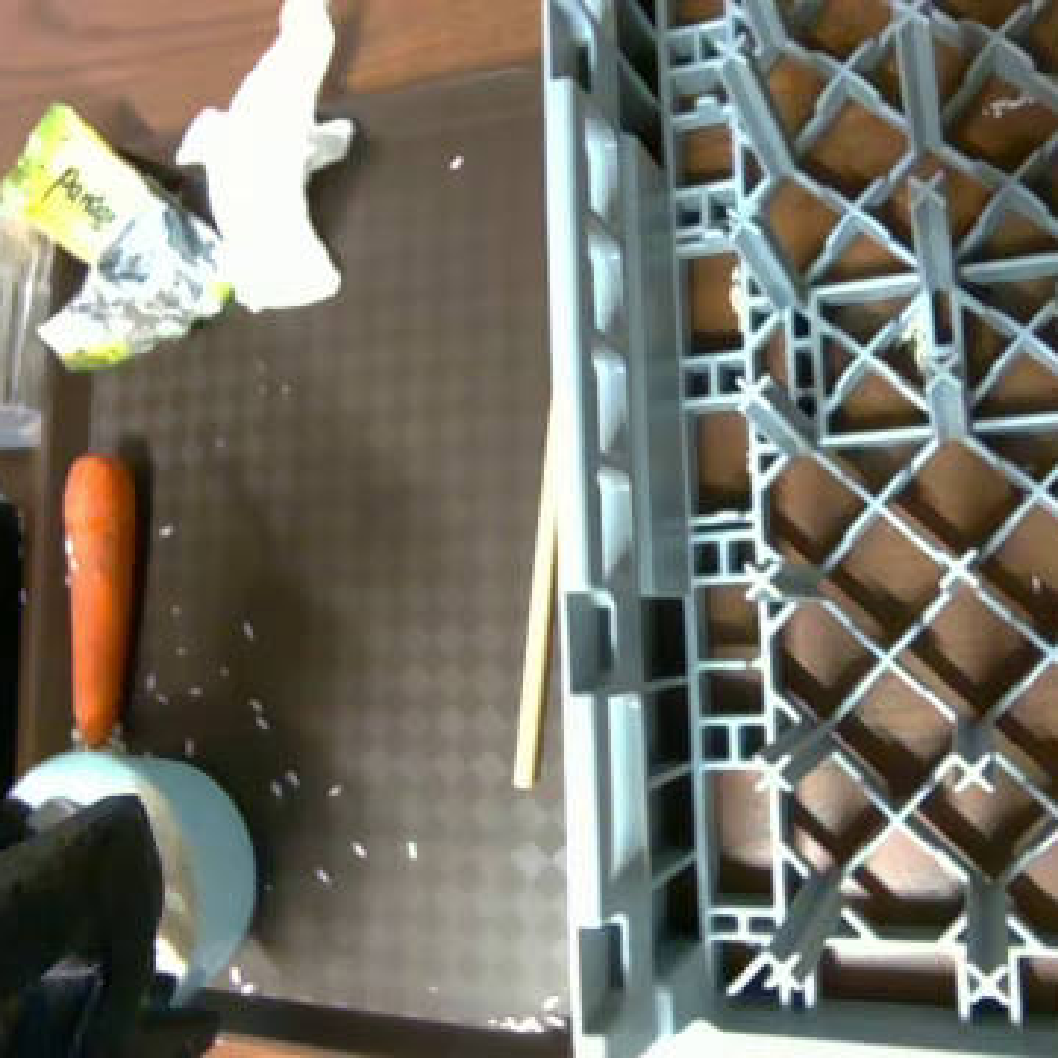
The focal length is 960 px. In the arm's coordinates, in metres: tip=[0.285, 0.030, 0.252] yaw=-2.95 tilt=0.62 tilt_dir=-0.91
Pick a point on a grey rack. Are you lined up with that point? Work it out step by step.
Grey rack: pixel (653, 83)
Where the gripper would land if it went straight down: (896, 704)
Gap right in the image ≈ -0.085 m
Gap up in the image ≈ 0.240 m
Image right, in the arm's axes = (cos(yaw), sin(yaw)) = (cos(-2.95), sin(-2.95)) = (-0.982, -0.190)
Image up, in the arm's axes = (-sin(yaw), cos(yaw)) = (0.190, -0.982)
Move = gap right · image right + gap up · image up = -0.085 · (-0.982, -0.190) + 0.240 · (0.190, -0.982) = (0.129, -0.220) m
Goal = tip + move = (0.285, 0.030) + (0.129, -0.220) = (0.414, -0.190) m
Distance to move = √(0.129² + (-0.220)²) = 0.255 m
Lined up (within 0.02 m)? 0.255 ≥ 0.02, so no
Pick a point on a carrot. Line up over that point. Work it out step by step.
Carrot: pixel (98, 495)
Where the gripper would land if it went straight down: (896, 704)
Gap right in the image ≈ -0.352 m
Gap up in the image ≈ 0.088 m
Image right, in the arm's axes = (cos(yaw), sin(yaw)) = (cos(-2.95), sin(-2.95)) = (-0.982, -0.190)
Image up, in the arm's axes = (-sin(yaw), cos(yaw)) = (0.190, -0.982)
Move = gap right · image right + gap up · image up = -0.352 · (-0.982, -0.190) + 0.088 · (0.190, -0.982) = (0.362, -0.020) m
Goal = tip + move = (0.285, 0.030) + (0.362, -0.020) = (0.647, 0.010) m
Distance to move = √(0.362² + (-0.020)²) = 0.363 m
Lined up before moving (within 0.02 m)? 0.363 ≥ 0.02, so no
